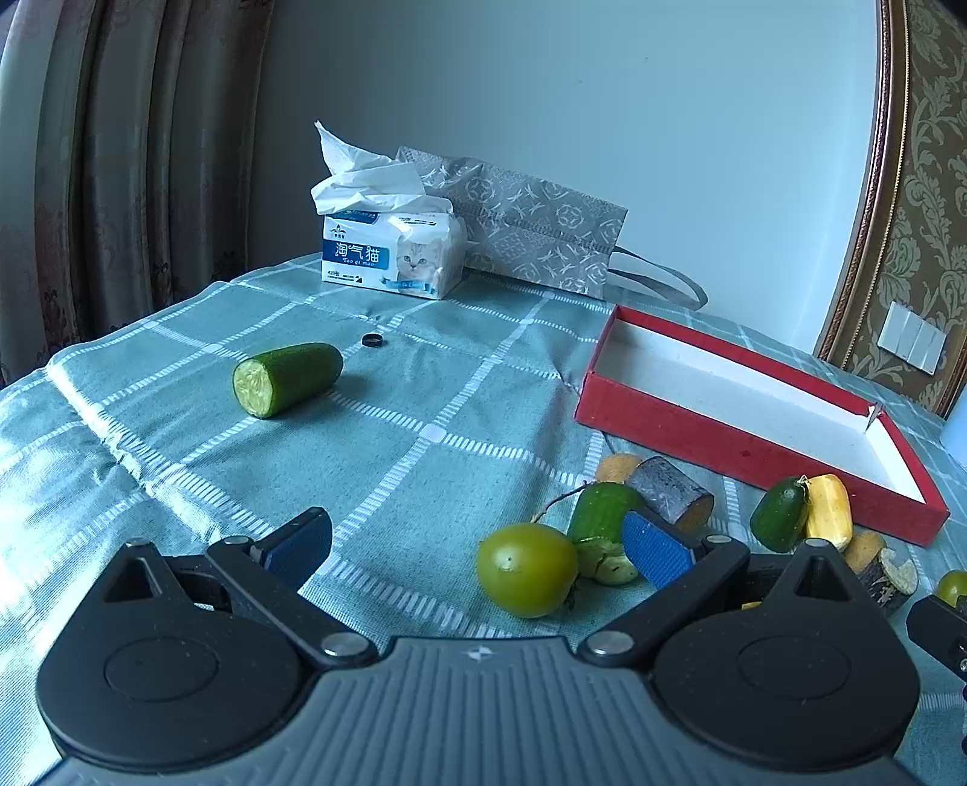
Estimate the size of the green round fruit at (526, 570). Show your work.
True size ≈ 3.6 cm
Endpoints: (476, 570), (578, 570)
Apparent size = 578 − 476 = 102 px
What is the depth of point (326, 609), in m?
0.14
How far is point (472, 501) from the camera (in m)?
0.20
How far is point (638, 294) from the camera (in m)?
0.60
